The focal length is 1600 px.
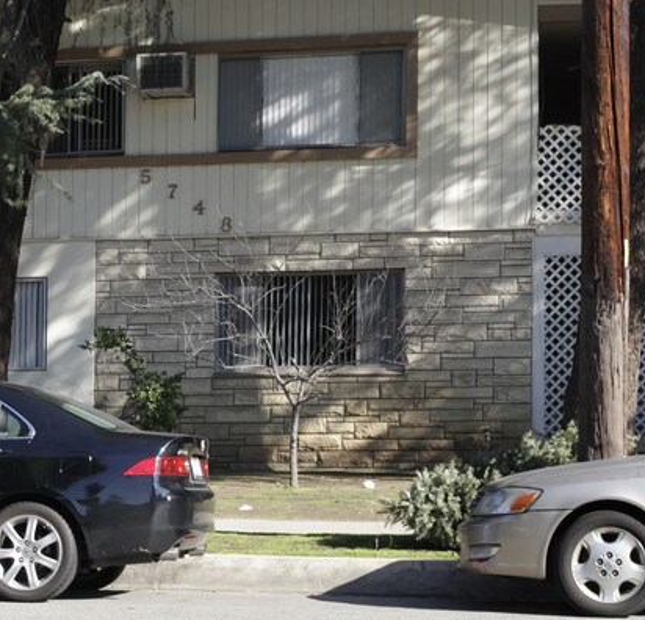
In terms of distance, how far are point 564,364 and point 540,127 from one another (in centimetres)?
293

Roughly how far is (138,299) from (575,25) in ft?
20.8

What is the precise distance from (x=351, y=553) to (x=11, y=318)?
724 centimetres

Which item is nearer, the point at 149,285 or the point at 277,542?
the point at 277,542

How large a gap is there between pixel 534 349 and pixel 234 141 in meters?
4.49

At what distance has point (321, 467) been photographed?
1943cm

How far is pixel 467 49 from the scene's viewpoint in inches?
760

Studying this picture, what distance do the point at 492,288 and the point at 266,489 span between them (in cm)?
382

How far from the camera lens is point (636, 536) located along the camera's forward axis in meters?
10.3

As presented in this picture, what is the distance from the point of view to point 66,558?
10714 mm

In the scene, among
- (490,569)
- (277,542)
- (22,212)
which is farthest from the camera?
(22,212)

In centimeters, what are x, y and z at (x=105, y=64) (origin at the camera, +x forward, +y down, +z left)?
(2023, -312, 276)

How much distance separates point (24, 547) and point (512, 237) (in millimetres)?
9740

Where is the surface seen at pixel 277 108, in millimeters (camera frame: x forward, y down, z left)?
(19725, -2488, 551)

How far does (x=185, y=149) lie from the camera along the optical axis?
65.1ft

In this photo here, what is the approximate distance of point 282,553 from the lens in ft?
40.6

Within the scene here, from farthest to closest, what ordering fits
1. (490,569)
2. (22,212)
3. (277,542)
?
(22,212) → (277,542) → (490,569)

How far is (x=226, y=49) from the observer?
64.7ft

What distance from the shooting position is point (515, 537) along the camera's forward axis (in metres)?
10.5

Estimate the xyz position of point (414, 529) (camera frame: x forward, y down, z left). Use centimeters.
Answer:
(1245, 170, -71)

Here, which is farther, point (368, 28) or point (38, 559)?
point (368, 28)

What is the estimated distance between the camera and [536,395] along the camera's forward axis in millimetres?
18958
